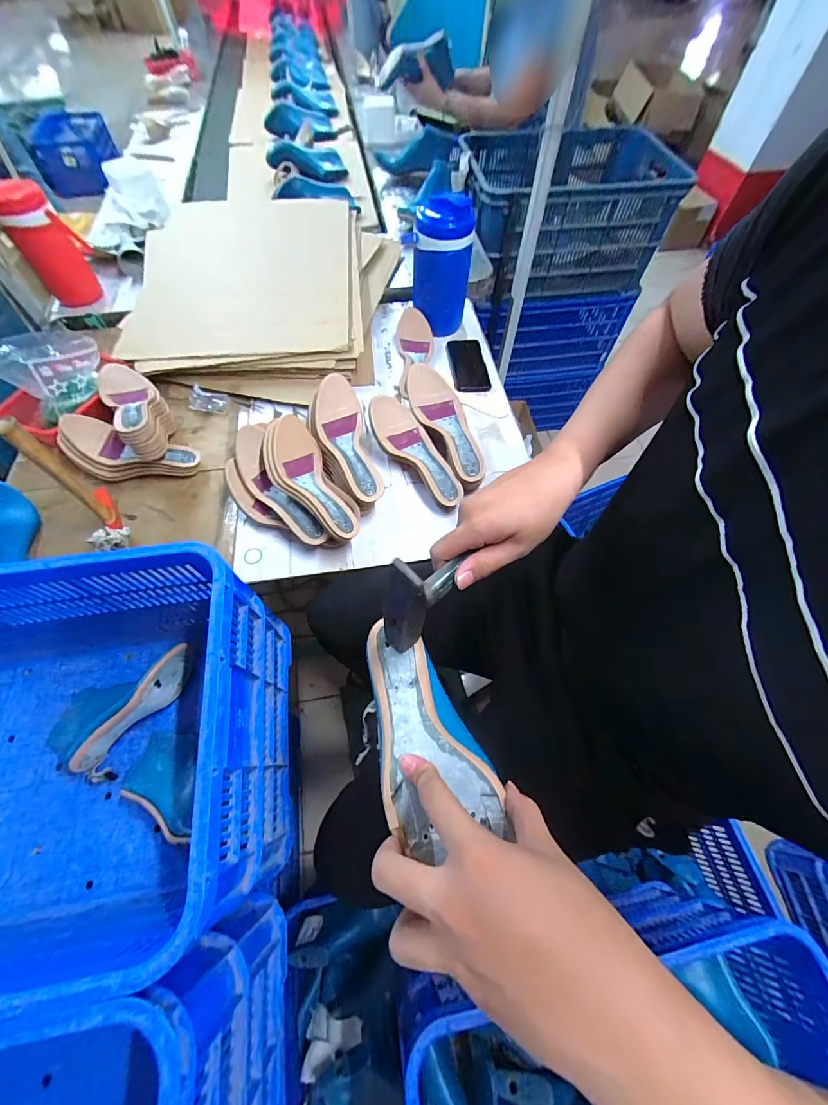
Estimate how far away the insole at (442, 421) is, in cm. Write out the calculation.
Edge pixels: (411, 364), (480, 484)
Real size: about 24.8 cm
Apparent size = sqrt((480 - 411)^2 + (484 - 364)^2) = 138 px
Focal length: about 390 px
Depth = focal length * real size / apparent size = 390 * 24.8 / 138 = 70.1 cm
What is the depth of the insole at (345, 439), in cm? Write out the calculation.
Edge pixels: (327, 375), (365, 506)
Real size: about 23.5 cm
Apparent size = sqrt((365 - 327)^2 + (506 - 375)^2) = 136 px
Depth = focal length * real size / apparent size = 390 * 23.5 / 136 = 67.4 cm
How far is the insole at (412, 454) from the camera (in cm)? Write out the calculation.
Edge pixels: (373, 397), (454, 508)
Real size: about 24.4 cm
Apparent size = sqrt((454 - 373)^2 + (508 - 397)^2) = 137 px
Depth = focal length * real size / apparent size = 390 * 24.4 / 137 = 69.5 cm
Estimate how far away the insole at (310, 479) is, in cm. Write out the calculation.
Edge pixels: (275, 420), (341, 541)
Real size: about 22.8 cm
Apparent size = sqrt((341 - 275)^2 + (541 - 420)^2) = 138 px
Depth = focal length * real size / apparent size = 390 * 22.8 / 138 = 64.4 cm
